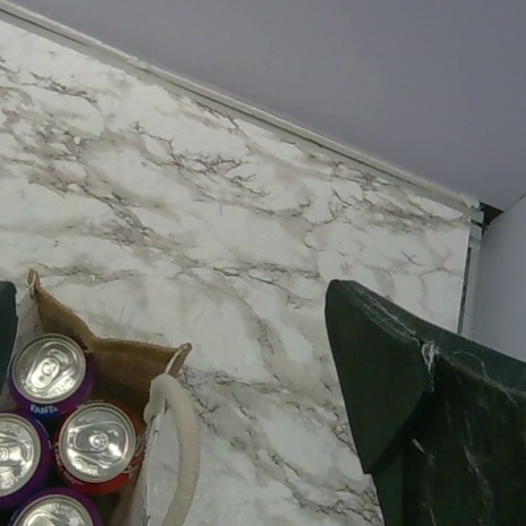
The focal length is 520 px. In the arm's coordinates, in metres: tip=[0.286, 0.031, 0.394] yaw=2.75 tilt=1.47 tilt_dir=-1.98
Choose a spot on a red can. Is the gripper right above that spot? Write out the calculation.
Red can: pixel (101, 442)
Where the gripper would land: (125, 458)
Gap right in the picture ~ -0.018 m
Gap up in the picture ~ 0.011 m
Picture right, in the arm's axes = (cos(yaw), sin(yaw)) = (cos(2.75), sin(2.75)) = (-0.924, 0.382)
Picture up, in the arm's axes = (-sin(yaw), cos(yaw)) = (-0.382, -0.924)
Move = gap right * picture right + gap up * picture up = -0.018 * (-0.924, 0.382) + 0.011 * (-0.382, -0.924) = (0.012, -0.017) m
New position = tip + move = (0.286, 0.031) + (0.012, -0.017) = (0.298, 0.014) m
Distance to move = sqrt(0.012**2 + (-0.017)**2) = 0.021 m
Lined up (within 0.02 m)? 0.021 >= 0.02, so no
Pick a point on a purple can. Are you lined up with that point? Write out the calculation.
Purple can: pixel (17, 455)
Where the gripper would land: (125, 458)
Gap right in the picture ~ -0.074 m
Gap up in the picture ~ 0.001 m
Picture right, in the arm's axes = (cos(yaw), sin(yaw)) = (cos(2.75), sin(2.75)) = (-0.924, 0.382)
Picture up, in the arm's axes = (-sin(yaw), cos(yaw)) = (-0.382, -0.924)
Move = gap right * picture right + gap up * picture up = -0.074 * (-0.924, 0.382) + 0.001 * (-0.382, -0.924) = (0.068, -0.029) m
New position = tip + move = (0.286, 0.031) + (0.068, -0.029) = (0.354, 0.002) m
Distance to move = sqrt(0.068**2 + (-0.029)**2) = 0.074 m
Lined up (within 0.02 m)? 0.074 >= 0.02, so no
